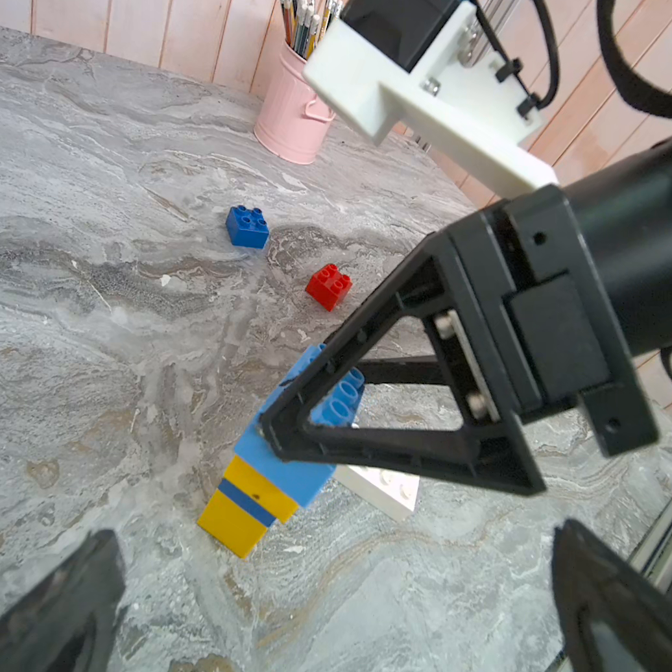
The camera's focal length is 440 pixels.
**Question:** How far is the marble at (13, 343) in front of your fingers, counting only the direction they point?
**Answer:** Something like 15.2 cm.

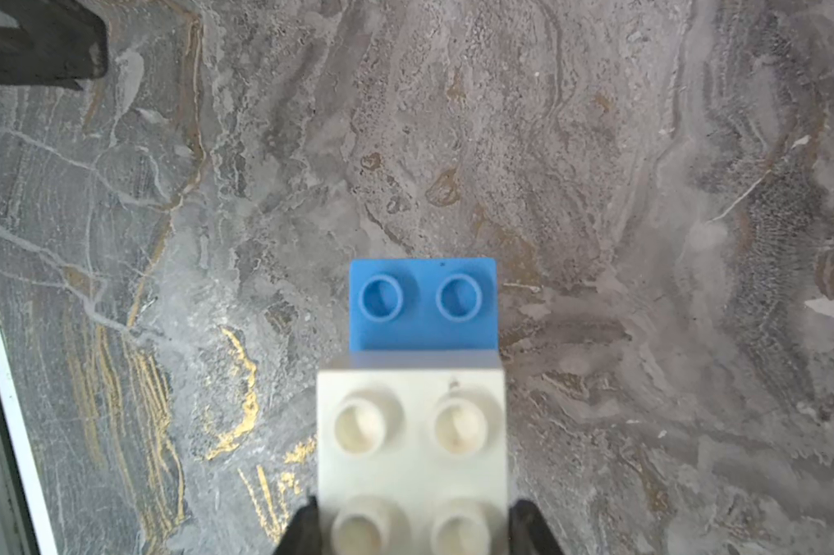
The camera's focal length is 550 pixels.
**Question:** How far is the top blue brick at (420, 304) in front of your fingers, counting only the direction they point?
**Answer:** Something like 2.8 cm.

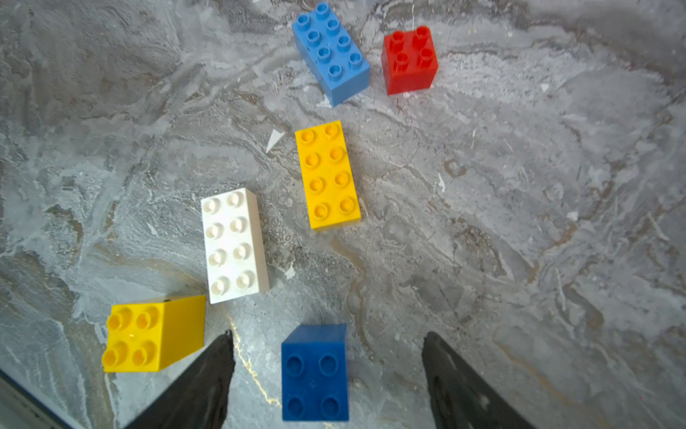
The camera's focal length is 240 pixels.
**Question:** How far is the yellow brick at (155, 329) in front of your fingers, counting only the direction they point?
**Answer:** Something like 2.7 cm.

